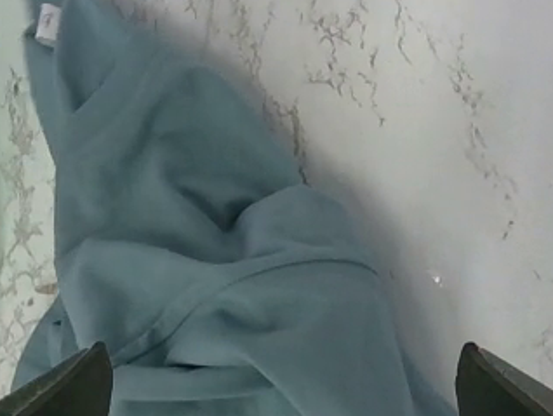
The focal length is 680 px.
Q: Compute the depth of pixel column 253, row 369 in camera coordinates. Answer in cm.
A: Estimated at 29.9 centimeters.
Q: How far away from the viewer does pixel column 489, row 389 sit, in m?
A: Its depth is about 0.124 meters.
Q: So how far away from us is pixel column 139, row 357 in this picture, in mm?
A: I'd say 338 millimeters.
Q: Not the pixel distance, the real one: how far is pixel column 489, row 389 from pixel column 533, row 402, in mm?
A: About 19 millimeters apart.
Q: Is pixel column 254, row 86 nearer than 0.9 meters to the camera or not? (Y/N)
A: Y
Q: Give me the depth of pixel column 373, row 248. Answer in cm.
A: That's 34.7 centimeters.
